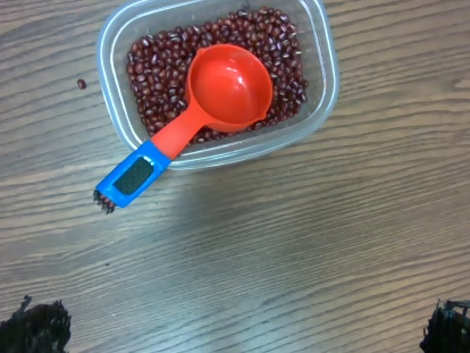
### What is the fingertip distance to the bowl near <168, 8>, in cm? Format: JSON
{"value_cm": 22.3}

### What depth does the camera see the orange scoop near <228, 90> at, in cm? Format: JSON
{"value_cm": 27.2}

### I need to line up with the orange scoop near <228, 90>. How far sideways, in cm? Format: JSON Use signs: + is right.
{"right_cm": -1.7}

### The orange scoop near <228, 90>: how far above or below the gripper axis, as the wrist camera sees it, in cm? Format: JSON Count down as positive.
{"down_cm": -2.5}

